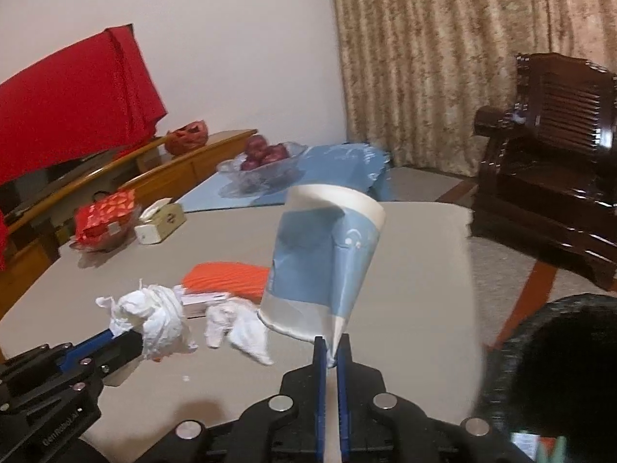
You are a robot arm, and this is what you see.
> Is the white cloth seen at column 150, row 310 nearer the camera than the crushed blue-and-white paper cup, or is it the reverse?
The crushed blue-and-white paper cup.
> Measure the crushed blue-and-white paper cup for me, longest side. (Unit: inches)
2.9 inches.
